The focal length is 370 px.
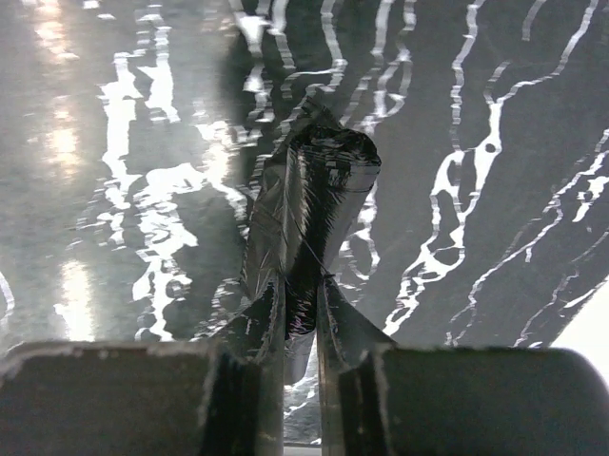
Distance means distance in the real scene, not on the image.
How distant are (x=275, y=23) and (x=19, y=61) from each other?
0.312 feet

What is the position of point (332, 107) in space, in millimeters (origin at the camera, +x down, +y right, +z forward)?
(-52, 10, 156)

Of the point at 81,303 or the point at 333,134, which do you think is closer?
the point at 333,134

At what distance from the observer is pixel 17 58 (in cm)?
13.5

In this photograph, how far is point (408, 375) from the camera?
33 mm

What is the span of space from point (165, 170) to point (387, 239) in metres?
0.114

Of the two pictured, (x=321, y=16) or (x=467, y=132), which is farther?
(x=467, y=132)

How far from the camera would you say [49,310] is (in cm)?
20.0

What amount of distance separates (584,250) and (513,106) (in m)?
0.107

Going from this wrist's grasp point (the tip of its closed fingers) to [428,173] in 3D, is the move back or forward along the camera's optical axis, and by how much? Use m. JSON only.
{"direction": "forward", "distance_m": 0.027}

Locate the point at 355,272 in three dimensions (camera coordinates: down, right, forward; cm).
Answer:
(2.2, 2.6, 20.5)

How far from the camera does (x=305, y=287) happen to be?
5.00 inches

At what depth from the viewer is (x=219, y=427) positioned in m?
0.044

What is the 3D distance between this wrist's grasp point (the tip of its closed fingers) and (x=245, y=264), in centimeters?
3.6

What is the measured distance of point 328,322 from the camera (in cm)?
9.2

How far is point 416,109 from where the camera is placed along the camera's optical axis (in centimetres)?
15.9

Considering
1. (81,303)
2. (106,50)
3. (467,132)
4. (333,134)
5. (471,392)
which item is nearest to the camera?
(471,392)

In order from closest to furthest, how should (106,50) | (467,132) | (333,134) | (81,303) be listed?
1. (333,134)
2. (106,50)
3. (467,132)
4. (81,303)

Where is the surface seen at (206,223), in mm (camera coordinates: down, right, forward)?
(-4, -49, 180)

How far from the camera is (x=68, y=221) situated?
0.172 metres

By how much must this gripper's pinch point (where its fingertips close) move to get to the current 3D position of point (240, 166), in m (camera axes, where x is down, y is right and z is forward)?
(-0.048, -0.028, 0.017)

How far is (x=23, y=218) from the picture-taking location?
6.68 inches

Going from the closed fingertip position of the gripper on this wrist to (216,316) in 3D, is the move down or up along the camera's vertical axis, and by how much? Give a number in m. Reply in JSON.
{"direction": "down", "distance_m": 0.029}

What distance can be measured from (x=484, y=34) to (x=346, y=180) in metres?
0.095

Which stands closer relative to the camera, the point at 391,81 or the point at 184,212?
the point at 391,81

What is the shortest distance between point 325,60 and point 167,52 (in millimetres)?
60

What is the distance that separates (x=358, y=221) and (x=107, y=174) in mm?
118
